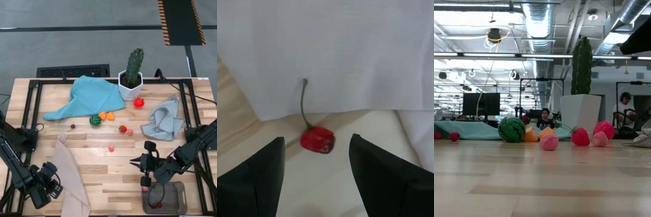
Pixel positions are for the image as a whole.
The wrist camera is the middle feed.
(1) Looking down the gripper's axis, how far ahead of the tips is the red cherry at (x=318, y=140)?
Solution: 27 mm.
(2) Is the gripper lined up with the red cherry at (x=318, y=140) to within 29 mm? Return a boolean.
Solution: True
